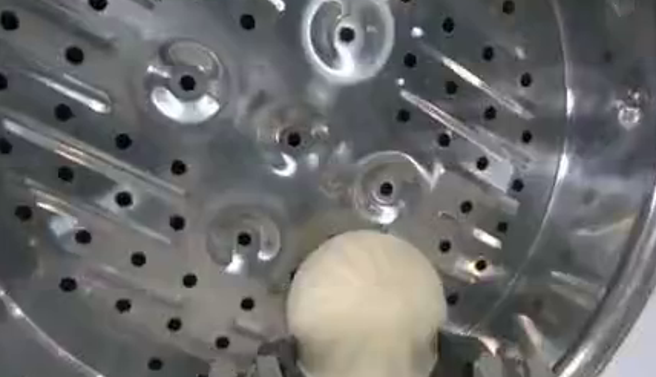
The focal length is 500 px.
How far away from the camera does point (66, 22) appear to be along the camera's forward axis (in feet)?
0.67

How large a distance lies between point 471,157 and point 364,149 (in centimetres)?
5.5

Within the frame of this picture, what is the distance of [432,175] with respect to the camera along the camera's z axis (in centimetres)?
24.6

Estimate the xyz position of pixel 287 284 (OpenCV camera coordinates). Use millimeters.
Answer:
(-19, 46, 240)

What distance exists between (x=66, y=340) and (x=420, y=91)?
0.651 feet

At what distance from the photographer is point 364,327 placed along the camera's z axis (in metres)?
0.20

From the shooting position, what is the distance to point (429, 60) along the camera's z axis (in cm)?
23.7

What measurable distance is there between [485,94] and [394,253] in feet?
0.29

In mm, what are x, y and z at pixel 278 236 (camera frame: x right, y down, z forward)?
(-23, 23, 236)

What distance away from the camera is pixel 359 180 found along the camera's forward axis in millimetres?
239

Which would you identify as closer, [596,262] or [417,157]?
[596,262]

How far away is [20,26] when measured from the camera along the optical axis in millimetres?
200

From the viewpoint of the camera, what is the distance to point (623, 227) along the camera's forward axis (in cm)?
20.3

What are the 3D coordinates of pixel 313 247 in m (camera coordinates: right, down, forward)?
(-0.007, 0.029, 0.240)

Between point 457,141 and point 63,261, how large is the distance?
0.19 meters

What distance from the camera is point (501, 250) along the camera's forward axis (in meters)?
0.26

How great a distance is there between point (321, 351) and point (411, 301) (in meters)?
0.04

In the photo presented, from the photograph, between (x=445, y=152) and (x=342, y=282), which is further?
(x=445, y=152)

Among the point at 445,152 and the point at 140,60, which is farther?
the point at 445,152

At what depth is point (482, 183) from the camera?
0.25 m

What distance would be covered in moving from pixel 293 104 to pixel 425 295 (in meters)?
0.10
